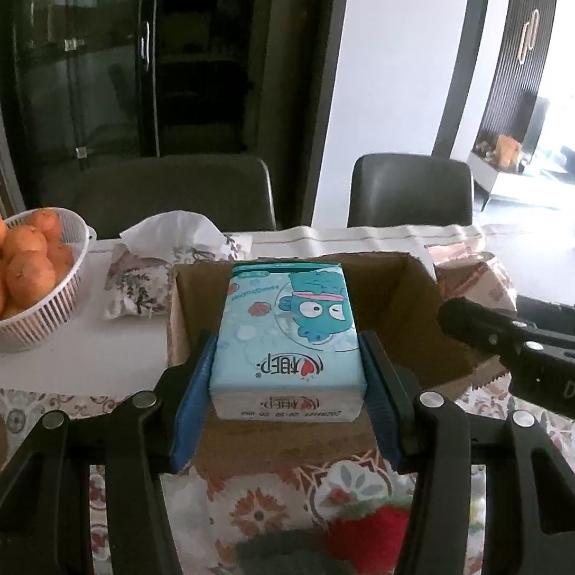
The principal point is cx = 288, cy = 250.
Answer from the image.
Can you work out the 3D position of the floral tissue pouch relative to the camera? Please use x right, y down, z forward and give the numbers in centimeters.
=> (-18.8, 3.2, 37.6)
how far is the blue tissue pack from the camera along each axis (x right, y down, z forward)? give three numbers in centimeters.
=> (0.0, 3.3, 10.1)
